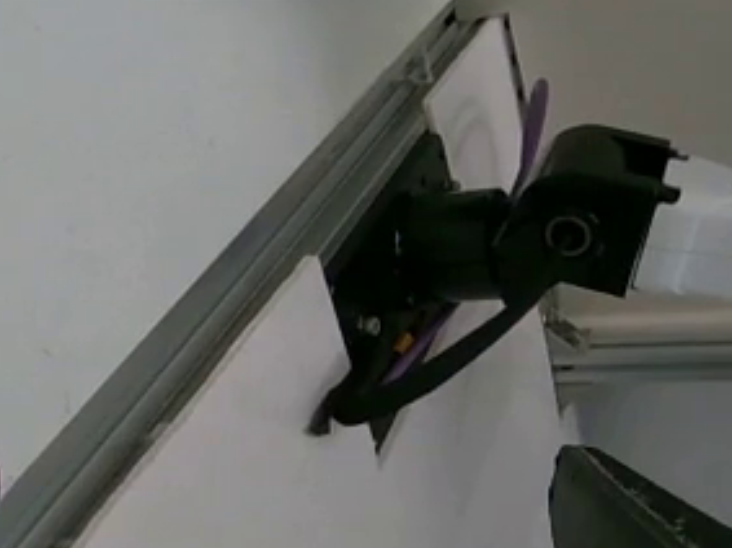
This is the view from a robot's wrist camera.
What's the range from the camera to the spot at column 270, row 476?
Approximately 17.3 in.
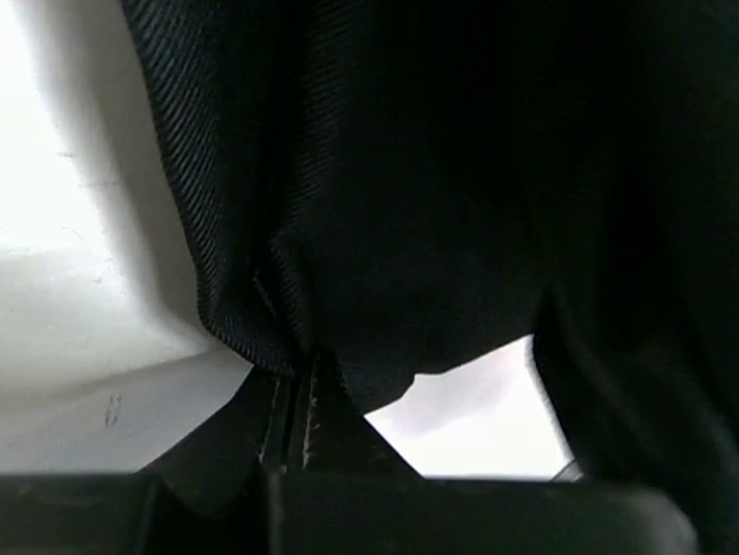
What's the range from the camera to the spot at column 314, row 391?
Approximately 4.4 in.
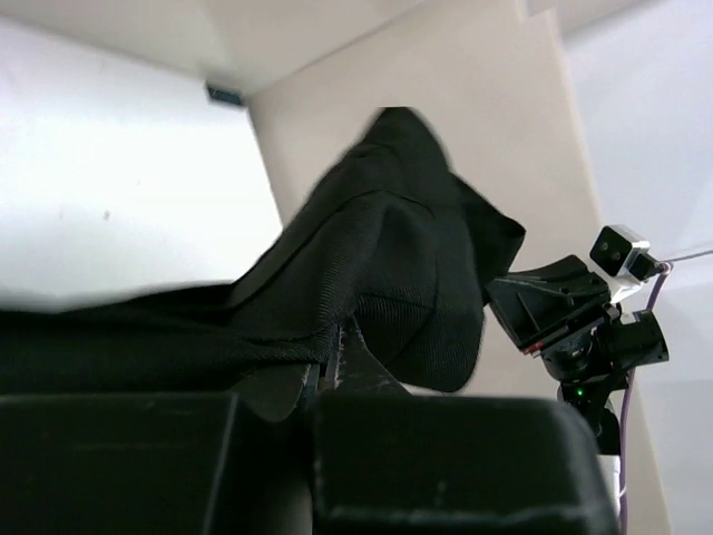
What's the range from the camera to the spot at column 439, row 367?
Approximately 6.6 in.
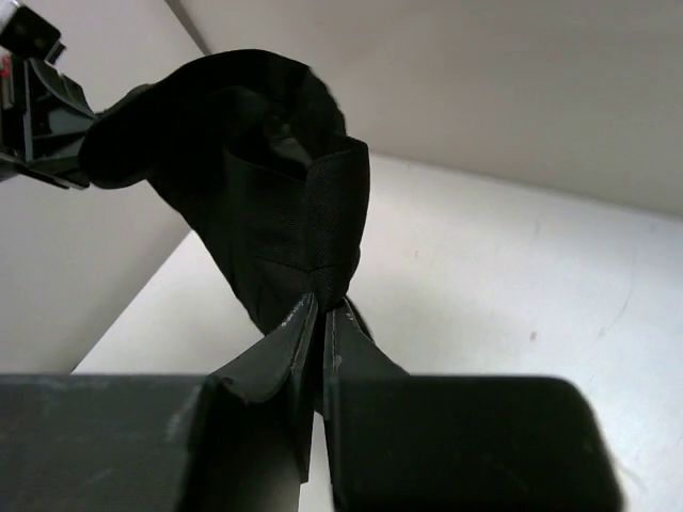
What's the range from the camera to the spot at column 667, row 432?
Approximately 16.6 in.
